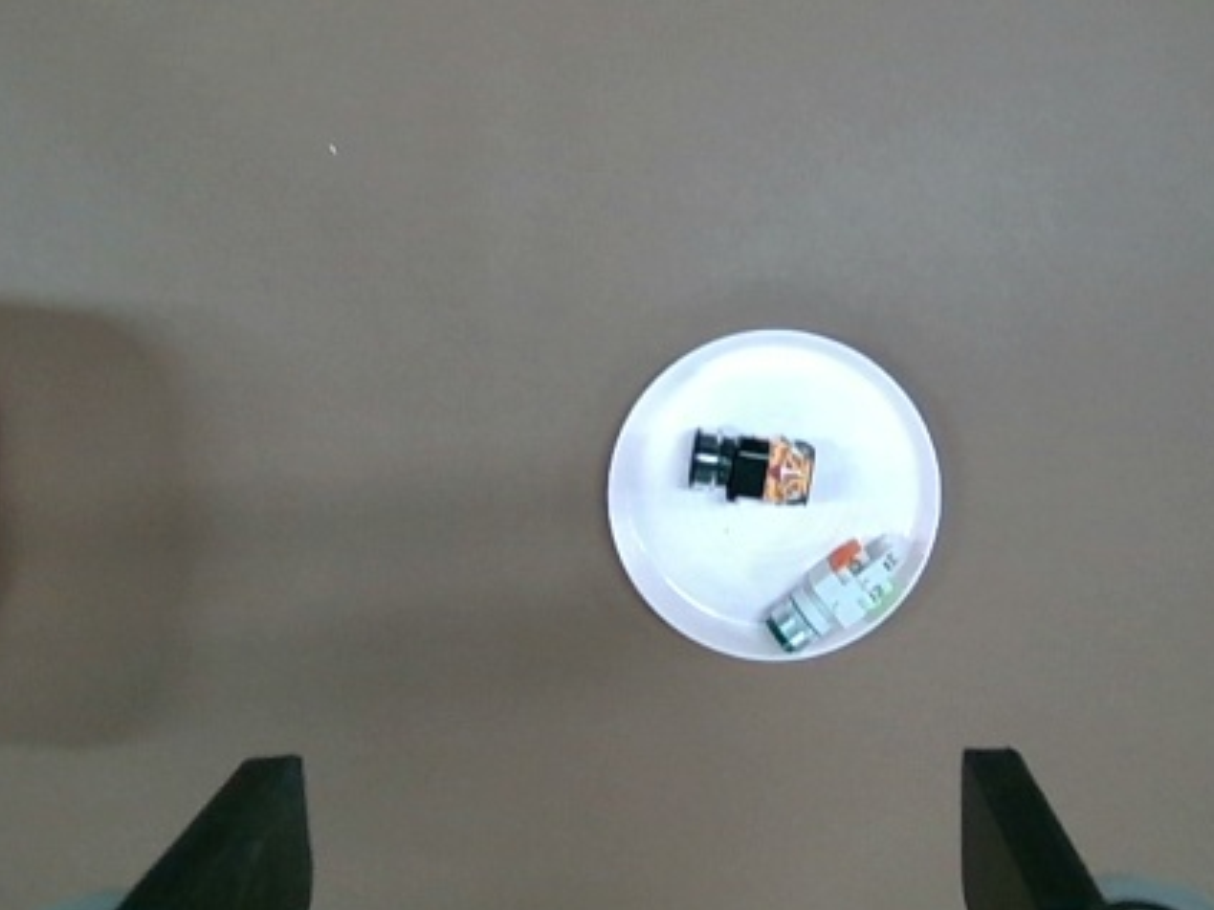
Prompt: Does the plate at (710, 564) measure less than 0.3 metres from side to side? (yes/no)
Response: yes

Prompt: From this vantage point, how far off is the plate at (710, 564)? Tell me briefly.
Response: 0.633 metres or so.

